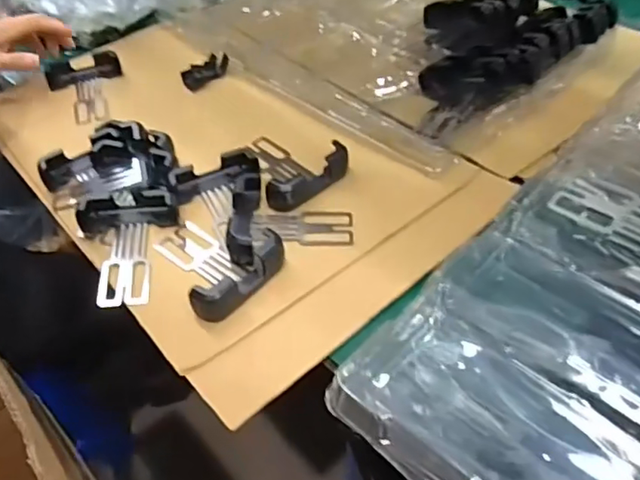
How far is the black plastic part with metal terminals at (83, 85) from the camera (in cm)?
71.8
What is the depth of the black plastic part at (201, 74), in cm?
71.4
